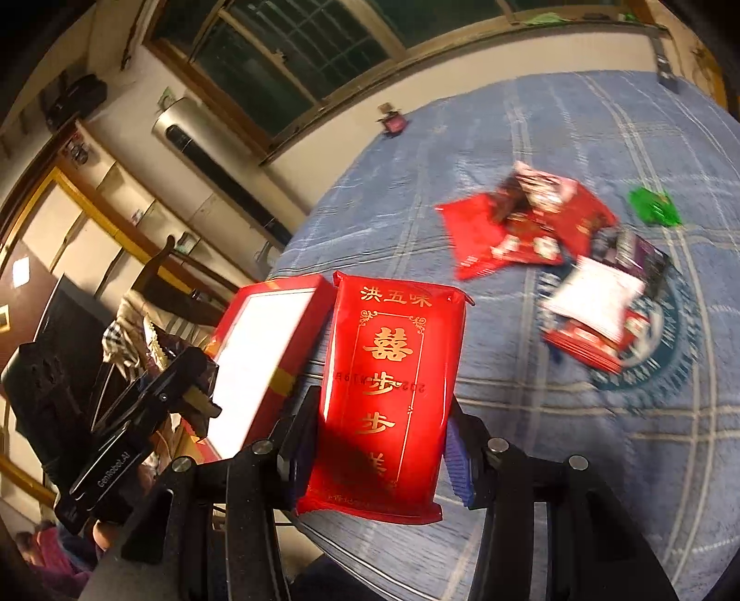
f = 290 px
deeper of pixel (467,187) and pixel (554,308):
pixel (467,187)
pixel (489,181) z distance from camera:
286 millimeters
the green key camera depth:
not in frame
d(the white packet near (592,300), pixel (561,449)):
95 millimeters
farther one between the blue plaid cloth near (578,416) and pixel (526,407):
pixel (526,407)
